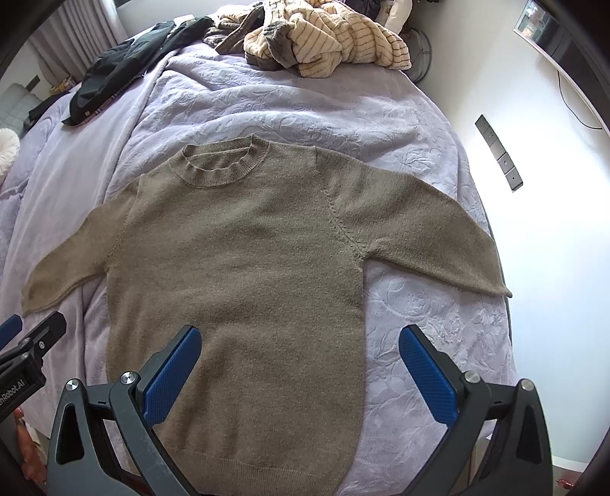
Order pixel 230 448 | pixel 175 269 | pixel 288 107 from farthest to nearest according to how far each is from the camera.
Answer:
1. pixel 288 107
2. pixel 175 269
3. pixel 230 448

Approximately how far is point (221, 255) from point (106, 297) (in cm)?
23.9

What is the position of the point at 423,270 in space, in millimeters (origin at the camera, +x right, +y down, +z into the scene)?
(171, 14, 290)

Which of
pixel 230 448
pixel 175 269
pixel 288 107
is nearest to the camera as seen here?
pixel 230 448

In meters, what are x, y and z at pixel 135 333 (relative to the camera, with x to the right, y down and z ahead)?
(-0.254, 0.114, 0.288)

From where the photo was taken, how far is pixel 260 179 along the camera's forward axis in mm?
345

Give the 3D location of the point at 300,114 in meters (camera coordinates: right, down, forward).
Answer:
(0.002, -0.261, 0.364)

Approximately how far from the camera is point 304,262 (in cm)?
31.5

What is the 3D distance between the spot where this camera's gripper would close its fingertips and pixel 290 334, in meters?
0.171

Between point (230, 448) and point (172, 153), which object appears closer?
point (230, 448)

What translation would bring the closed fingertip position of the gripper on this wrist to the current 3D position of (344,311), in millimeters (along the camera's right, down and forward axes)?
(57, 29, 161)

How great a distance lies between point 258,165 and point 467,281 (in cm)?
37.9

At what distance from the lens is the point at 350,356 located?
26.9 centimetres

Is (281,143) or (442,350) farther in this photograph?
(281,143)

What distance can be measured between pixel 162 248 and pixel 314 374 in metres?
0.288

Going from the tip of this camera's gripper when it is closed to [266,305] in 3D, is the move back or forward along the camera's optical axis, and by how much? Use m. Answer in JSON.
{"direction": "forward", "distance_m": 0.173}

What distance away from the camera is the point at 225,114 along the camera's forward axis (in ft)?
1.289

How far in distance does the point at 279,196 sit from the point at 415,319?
0.854 feet

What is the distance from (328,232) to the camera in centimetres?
32.4

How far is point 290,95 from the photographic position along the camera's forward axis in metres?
0.382

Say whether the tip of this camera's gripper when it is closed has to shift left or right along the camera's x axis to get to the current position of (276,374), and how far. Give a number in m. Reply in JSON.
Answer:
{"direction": "left", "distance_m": 0.029}

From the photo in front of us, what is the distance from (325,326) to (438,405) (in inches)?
8.86

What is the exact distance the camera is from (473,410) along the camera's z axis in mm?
48

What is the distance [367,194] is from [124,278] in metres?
0.412

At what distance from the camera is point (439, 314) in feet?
0.936

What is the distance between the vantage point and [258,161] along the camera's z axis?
1.151 ft
